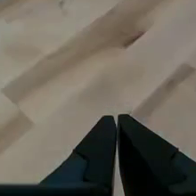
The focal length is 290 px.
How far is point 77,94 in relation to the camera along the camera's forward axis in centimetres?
23.4

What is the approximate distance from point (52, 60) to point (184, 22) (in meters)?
0.135

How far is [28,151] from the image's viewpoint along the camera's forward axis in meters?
0.206

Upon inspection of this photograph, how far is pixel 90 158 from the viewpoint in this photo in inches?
2.79

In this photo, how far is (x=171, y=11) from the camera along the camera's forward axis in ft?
0.951

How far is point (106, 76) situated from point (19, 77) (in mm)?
74

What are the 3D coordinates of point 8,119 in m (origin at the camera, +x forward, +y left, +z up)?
(0.221, 0.069, -0.016)

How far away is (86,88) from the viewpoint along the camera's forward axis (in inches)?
9.33

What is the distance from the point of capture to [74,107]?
22.7 cm

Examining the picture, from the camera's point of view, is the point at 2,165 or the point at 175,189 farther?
the point at 2,165

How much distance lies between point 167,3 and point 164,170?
0.265m

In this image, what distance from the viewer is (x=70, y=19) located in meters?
0.286

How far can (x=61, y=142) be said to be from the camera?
0.210m

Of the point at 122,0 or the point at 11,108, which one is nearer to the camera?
the point at 11,108

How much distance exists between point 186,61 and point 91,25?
97 mm

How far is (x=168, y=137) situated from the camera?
21.1cm

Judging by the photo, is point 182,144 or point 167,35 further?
point 167,35

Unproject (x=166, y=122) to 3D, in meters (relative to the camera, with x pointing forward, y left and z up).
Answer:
(0.218, -0.051, -0.018)

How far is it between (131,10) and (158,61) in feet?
0.238

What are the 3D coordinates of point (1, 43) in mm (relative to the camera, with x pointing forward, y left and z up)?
(268, 91, 52)

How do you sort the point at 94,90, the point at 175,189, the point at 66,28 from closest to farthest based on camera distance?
the point at 175,189 → the point at 94,90 → the point at 66,28

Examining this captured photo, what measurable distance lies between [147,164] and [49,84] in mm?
179

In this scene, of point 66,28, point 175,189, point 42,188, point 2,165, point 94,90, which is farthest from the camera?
point 66,28
